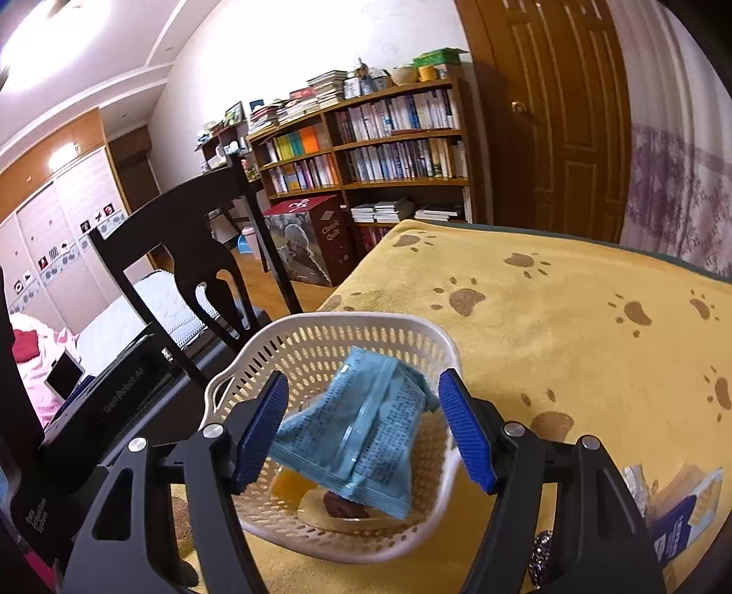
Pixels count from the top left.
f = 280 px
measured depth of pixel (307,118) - 1467 mm
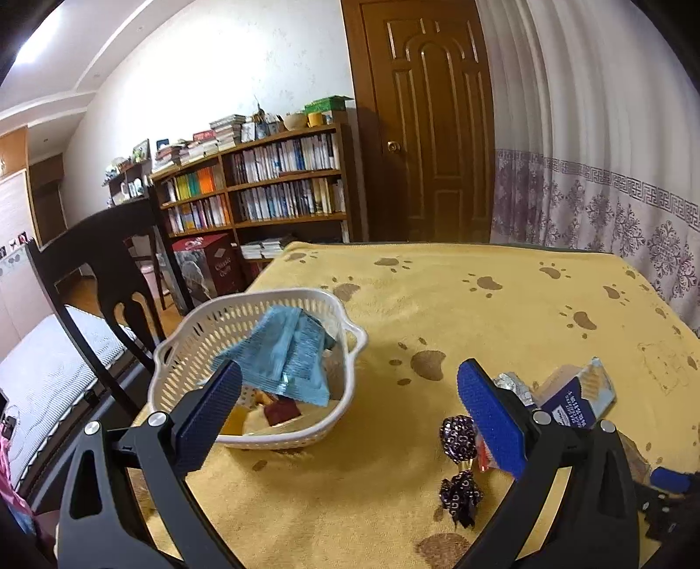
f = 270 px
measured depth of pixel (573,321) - 271 mm
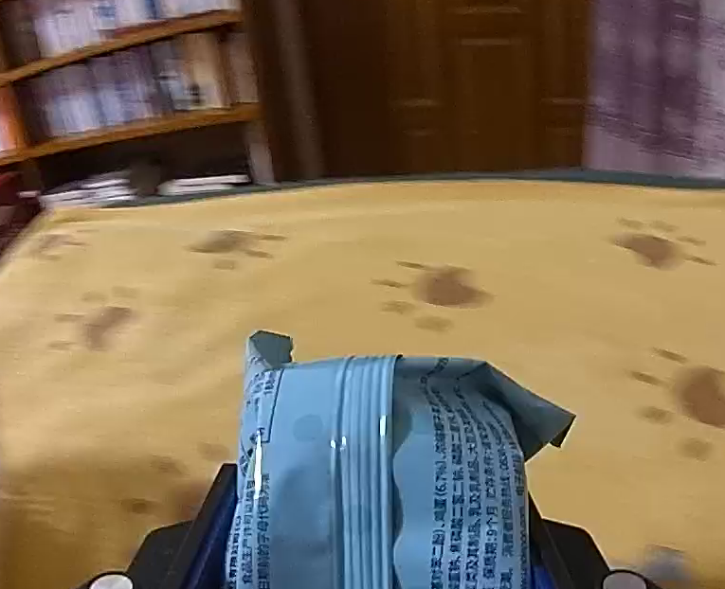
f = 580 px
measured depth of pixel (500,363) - 301 mm
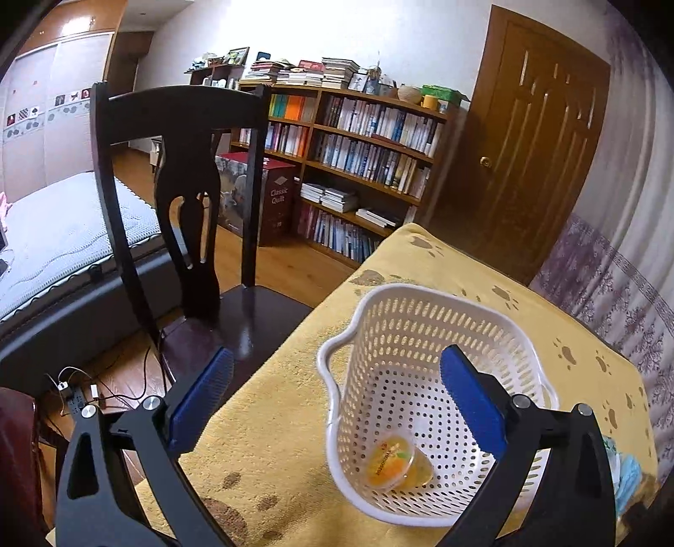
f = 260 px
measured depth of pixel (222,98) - 403 mm
